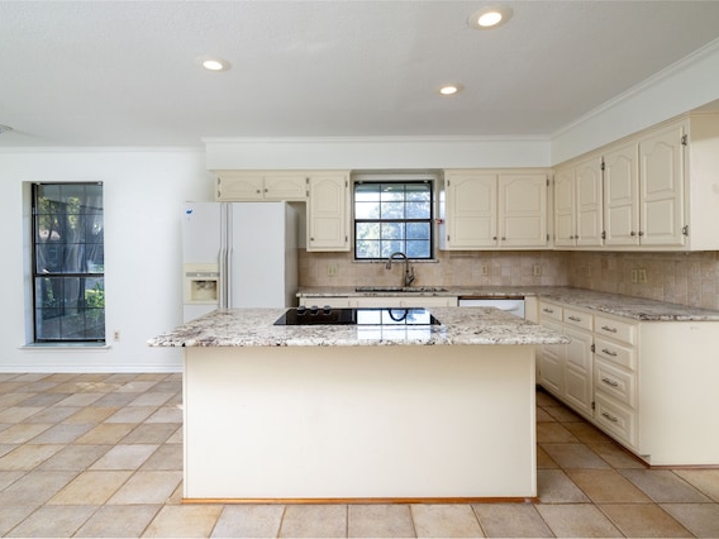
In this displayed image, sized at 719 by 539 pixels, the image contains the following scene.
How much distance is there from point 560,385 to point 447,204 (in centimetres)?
189

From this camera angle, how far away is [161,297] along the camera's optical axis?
4.12 meters

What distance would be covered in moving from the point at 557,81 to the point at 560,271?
2220 millimetres

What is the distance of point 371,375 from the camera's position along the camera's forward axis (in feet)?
6.28

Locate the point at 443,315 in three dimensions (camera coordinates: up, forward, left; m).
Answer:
(-0.27, 2.27, -0.49)

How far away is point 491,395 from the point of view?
193cm

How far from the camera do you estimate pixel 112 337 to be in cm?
410

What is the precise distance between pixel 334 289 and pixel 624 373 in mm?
2567

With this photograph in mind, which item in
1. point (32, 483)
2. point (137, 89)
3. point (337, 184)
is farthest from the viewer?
point (337, 184)

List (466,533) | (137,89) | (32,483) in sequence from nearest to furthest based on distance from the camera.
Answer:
(466,533)
(32,483)
(137,89)

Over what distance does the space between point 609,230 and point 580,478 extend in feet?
6.07

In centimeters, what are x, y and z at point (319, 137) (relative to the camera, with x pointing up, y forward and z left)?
(127, 370, 39)

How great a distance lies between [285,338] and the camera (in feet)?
5.40

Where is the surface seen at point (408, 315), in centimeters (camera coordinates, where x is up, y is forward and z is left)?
(-27, 225, -28)

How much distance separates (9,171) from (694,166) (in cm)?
600

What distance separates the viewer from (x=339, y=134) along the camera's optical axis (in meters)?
3.64

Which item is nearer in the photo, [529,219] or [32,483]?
[32,483]

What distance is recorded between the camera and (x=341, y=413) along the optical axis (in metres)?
1.91

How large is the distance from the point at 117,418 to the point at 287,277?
68.5 inches

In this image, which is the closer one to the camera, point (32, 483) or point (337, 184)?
point (32, 483)

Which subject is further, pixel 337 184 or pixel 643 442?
pixel 337 184

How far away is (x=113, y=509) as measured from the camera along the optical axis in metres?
1.89

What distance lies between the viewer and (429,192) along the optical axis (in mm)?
4346
